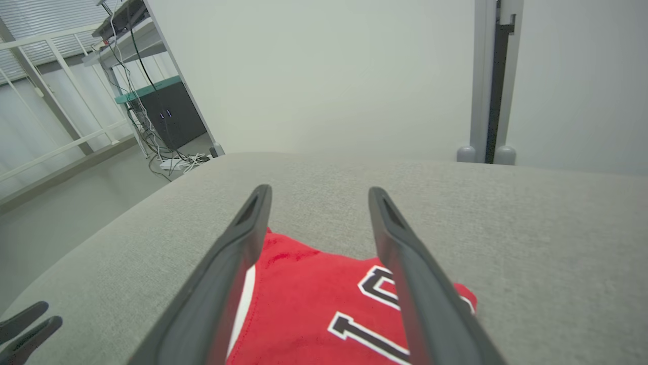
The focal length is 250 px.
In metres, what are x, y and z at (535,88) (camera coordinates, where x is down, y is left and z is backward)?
(-0.175, -0.414, -0.465)

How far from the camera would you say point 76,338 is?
23.4 centimetres

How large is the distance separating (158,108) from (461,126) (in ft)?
5.265

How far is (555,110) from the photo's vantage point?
0.466m

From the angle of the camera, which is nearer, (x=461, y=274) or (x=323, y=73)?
(x=461, y=274)

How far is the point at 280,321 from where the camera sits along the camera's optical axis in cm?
16.7

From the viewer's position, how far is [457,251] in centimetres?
21.4

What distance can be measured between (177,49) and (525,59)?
105.0 centimetres

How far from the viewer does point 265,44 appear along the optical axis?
2.330ft

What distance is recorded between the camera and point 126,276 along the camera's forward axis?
29.3cm

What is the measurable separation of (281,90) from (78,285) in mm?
654

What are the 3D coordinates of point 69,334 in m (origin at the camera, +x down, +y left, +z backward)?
(0.161, 0.263, -0.241)

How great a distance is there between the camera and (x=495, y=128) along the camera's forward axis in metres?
0.549

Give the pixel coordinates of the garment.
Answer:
(314, 309)

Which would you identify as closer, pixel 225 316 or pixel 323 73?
pixel 225 316

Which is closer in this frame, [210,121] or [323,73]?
[323,73]

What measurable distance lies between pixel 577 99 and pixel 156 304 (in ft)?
2.380

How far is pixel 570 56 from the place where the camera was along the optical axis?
0.413m
